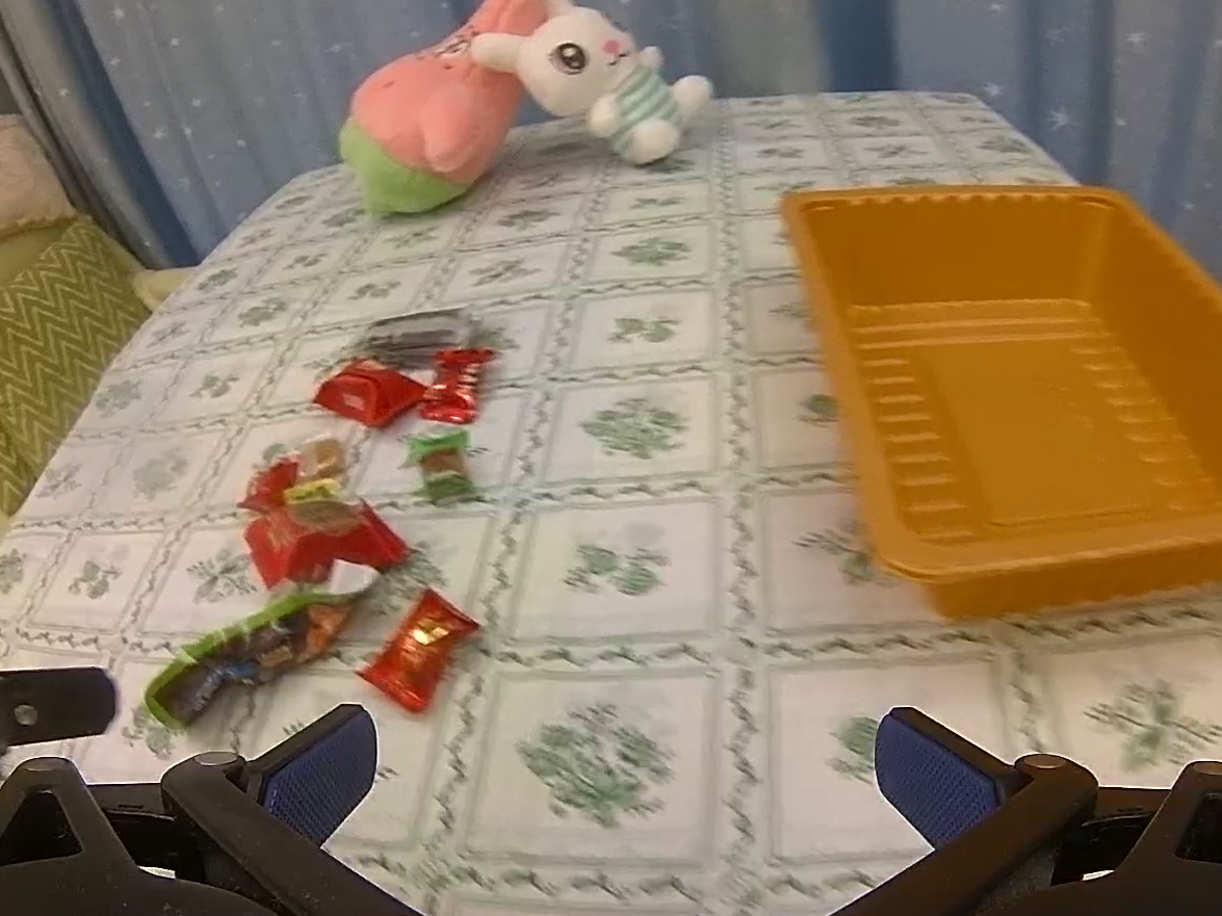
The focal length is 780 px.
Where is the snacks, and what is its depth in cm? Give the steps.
Position in the image: (420, 663)
Edges: (386, 698), (457, 608)
Size in pixels = √((457 − 386)² + (698 − 608)²) = 115 px
Physical size ≈ 4.4 cm
Depth = focal length × physical size / size in pixels = 780 × 4.4 / 115 = 29.8 cm
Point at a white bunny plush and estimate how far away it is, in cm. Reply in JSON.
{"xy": [607, 69], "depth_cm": 55.7}
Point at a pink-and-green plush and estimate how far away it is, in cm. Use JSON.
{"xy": [431, 121], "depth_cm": 53.2}
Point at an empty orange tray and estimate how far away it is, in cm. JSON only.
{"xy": [1065, 391], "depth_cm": 34.4}
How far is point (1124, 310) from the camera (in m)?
0.354
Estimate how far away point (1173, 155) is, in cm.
65.9
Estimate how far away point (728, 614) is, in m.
0.290
